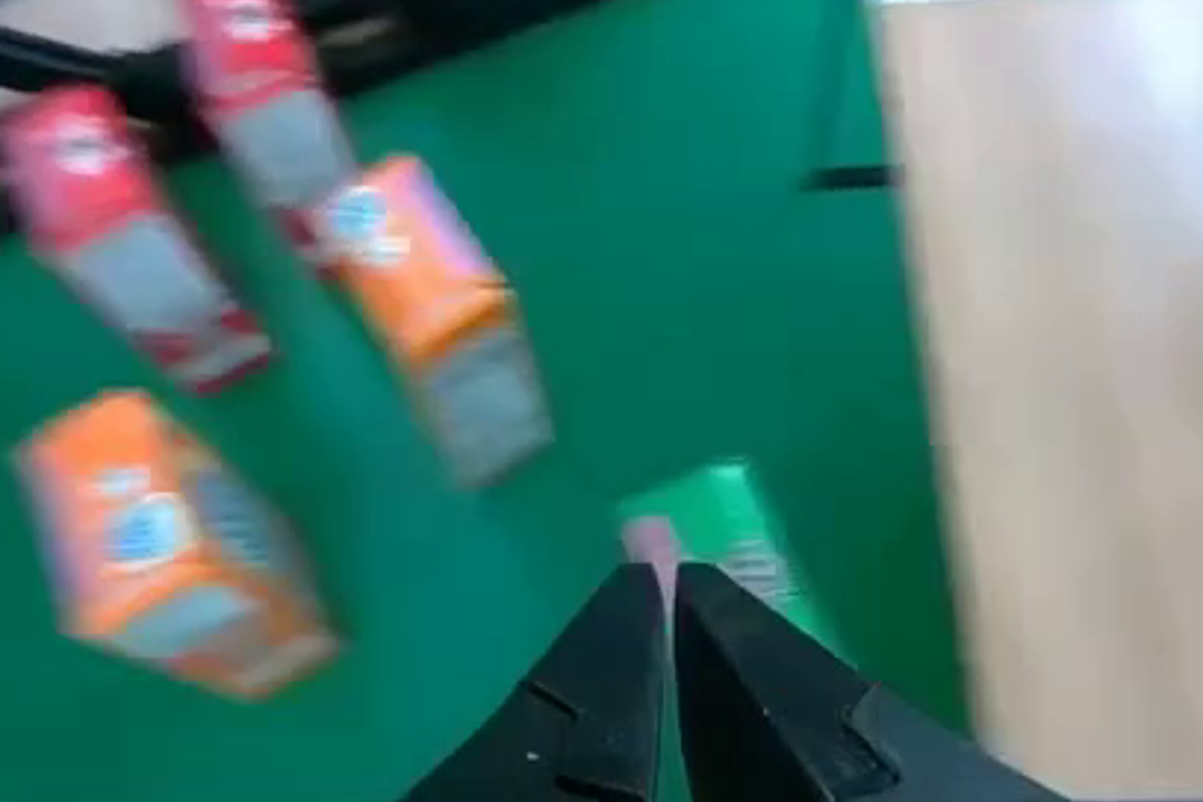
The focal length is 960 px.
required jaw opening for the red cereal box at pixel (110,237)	1.8 inches.
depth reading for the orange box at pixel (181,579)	11.2 inches.
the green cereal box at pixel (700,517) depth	10.6 inches.
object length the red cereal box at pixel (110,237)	5.3 inches.
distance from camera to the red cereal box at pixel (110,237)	13.7 inches.
